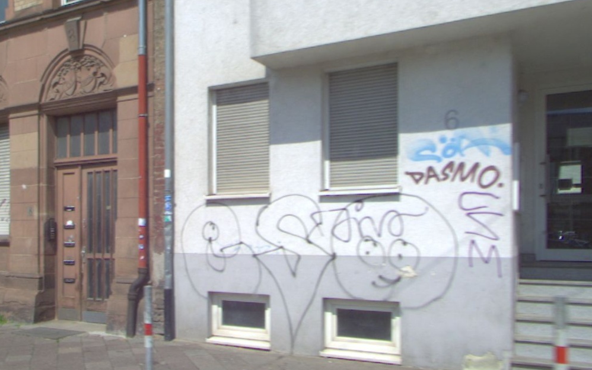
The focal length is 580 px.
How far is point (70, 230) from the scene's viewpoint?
9.21 metres

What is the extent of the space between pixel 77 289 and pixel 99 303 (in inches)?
20.4

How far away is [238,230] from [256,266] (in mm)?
514

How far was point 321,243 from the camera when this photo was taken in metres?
7.09

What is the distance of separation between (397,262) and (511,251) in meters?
1.15

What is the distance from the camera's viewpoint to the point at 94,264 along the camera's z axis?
418 inches

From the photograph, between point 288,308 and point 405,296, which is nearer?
point 405,296

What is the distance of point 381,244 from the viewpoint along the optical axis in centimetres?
682

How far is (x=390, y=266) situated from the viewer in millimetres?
6728

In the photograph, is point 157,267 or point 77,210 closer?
point 157,267

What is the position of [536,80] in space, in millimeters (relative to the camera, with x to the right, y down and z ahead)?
(3024, -1257, 8060)

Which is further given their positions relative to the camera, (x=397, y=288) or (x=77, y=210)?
(x=77, y=210)

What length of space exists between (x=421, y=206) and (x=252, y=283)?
7.45ft

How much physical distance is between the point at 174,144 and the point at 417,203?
3.39 metres

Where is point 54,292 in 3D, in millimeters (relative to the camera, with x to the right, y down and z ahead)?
(-3990, 1699, 9144)

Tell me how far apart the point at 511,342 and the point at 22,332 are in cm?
644

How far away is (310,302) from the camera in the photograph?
23.1 ft

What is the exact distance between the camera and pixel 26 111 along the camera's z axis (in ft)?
30.4

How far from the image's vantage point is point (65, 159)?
9.22 m

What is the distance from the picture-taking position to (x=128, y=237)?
8.27 metres

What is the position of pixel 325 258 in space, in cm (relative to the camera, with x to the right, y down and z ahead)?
(34, 85, 703)

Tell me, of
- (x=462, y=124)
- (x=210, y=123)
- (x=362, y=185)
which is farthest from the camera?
(x=210, y=123)

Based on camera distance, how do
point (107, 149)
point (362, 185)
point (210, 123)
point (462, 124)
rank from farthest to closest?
point (107, 149) > point (210, 123) > point (362, 185) > point (462, 124)
